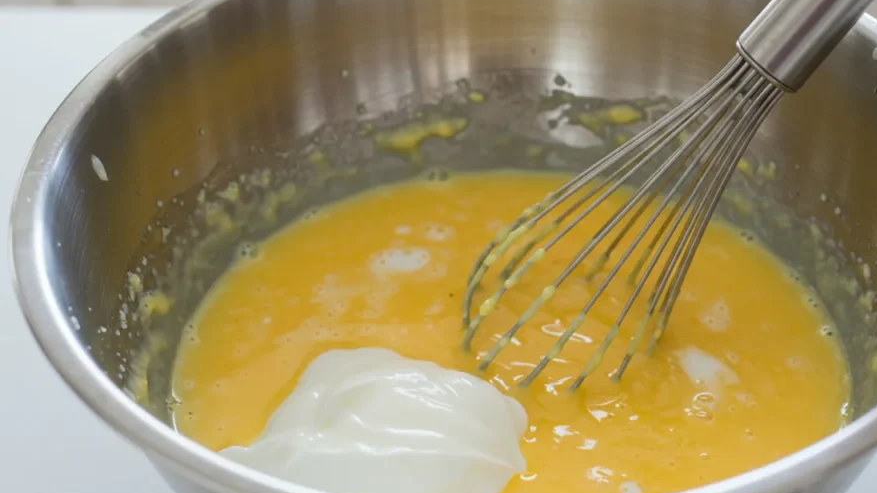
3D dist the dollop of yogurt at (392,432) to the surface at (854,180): 14 cm
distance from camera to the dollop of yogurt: 38 cm
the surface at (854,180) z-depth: 43 cm
